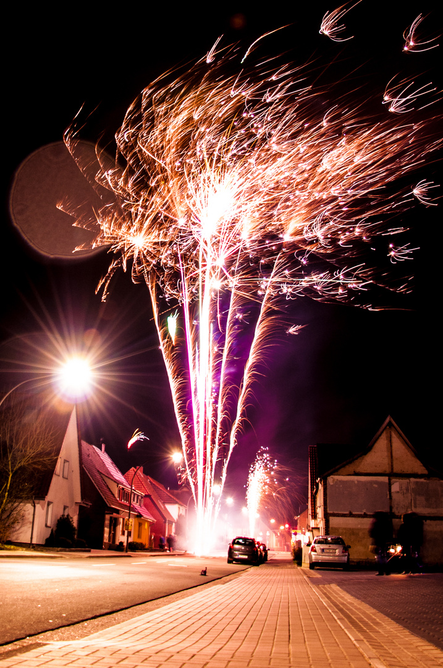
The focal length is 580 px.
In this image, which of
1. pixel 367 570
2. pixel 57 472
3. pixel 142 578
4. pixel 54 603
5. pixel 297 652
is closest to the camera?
pixel 297 652

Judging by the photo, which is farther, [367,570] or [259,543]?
[259,543]

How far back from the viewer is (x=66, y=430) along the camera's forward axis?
35844 mm

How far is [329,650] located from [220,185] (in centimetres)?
1303

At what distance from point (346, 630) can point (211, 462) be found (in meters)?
20.8

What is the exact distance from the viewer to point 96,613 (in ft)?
24.4

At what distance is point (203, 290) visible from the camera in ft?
64.1

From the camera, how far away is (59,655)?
483cm

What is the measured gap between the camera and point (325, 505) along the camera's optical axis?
1334 inches

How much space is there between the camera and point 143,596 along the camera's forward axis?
32.0ft

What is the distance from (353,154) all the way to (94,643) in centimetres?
1221

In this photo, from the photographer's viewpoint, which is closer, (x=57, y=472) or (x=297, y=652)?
(x=297, y=652)

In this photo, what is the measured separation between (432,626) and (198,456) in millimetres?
15736

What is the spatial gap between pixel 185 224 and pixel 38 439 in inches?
628

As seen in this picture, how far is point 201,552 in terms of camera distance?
106 ft

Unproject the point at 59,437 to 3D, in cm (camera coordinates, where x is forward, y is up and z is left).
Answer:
(3516, -624, 975)

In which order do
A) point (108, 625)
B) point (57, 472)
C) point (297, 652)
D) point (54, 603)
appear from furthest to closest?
point (57, 472) > point (54, 603) > point (108, 625) > point (297, 652)

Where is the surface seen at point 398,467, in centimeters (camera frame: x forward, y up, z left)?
(3369, -772, -1024)

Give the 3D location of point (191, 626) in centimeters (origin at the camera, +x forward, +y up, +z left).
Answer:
(656, -329, 33)

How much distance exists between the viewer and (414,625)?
7.50 meters

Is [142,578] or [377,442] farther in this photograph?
[377,442]

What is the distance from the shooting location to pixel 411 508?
108 ft

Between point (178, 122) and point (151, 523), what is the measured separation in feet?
181
